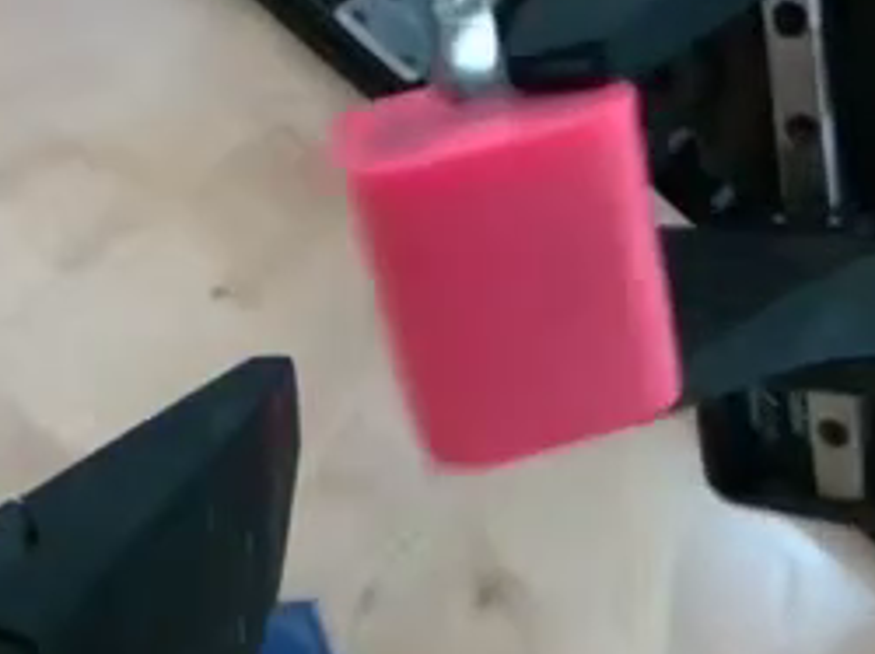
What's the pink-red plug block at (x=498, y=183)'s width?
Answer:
3.2 centimeters
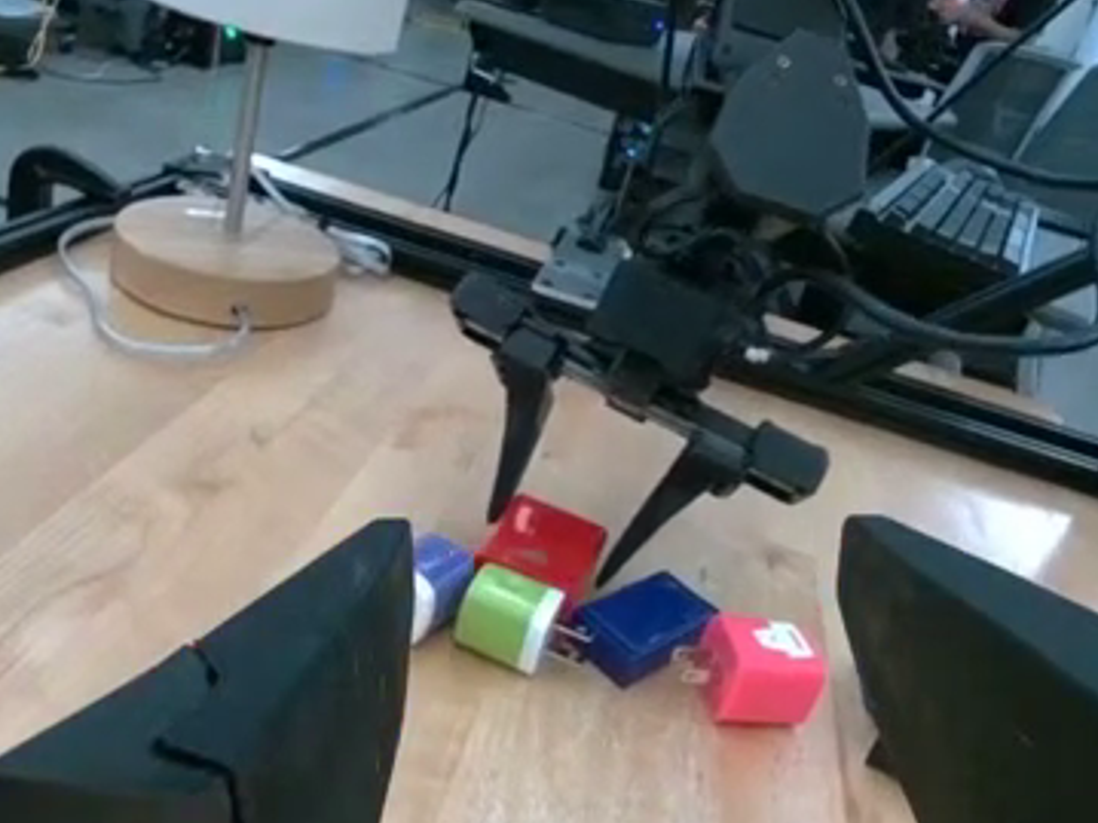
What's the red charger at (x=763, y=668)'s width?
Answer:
4.8 centimeters
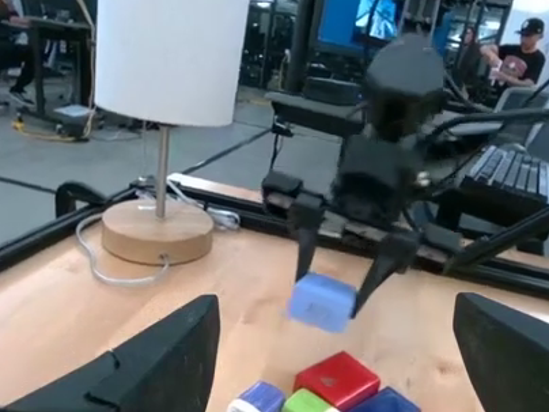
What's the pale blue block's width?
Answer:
4.7 centimeters
